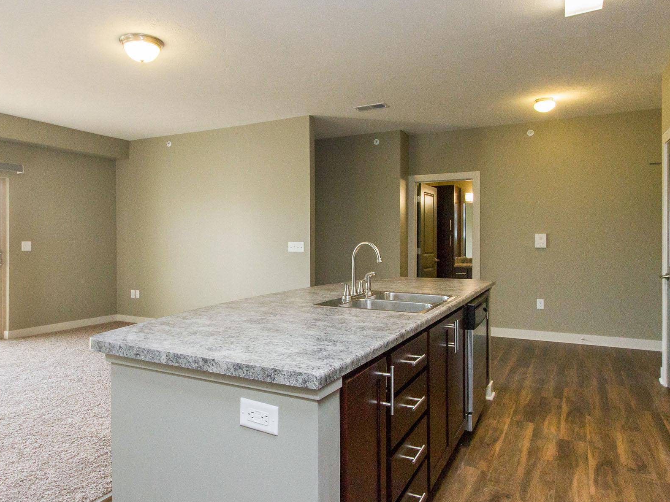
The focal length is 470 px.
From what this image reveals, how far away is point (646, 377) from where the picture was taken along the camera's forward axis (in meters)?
4.42

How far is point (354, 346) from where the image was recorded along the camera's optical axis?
1458 mm

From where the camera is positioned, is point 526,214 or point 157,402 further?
point 526,214

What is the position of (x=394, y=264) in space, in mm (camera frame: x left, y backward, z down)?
(-739, -6294, 174)

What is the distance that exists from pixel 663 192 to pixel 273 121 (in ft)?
12.9

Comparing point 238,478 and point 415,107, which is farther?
point 415,107

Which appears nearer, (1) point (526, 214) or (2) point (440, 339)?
(2) point (440, 339)

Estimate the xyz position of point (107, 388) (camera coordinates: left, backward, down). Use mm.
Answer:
(1842, -3634, 1108)

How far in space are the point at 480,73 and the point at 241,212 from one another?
308 cm

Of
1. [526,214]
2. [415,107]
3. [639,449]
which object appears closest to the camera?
[639,449]

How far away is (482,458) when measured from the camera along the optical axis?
2.73m

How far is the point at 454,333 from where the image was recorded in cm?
253

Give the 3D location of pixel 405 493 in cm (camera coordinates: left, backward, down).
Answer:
(-25, -179, 89)

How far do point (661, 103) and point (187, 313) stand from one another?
4932mm

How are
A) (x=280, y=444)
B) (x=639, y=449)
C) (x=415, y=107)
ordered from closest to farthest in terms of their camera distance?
(x=280, y=444)
(x=639, y=449)
(x=415, y=107)

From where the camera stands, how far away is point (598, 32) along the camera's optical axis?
10.8ft

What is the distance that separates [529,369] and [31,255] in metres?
5.74

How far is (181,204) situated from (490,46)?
424 centimetres

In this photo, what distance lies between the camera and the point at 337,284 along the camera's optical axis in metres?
3.36

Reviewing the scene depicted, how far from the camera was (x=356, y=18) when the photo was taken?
2.95 m

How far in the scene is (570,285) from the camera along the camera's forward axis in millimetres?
5854

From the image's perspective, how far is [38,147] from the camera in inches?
217

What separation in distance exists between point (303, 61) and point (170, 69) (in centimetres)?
110
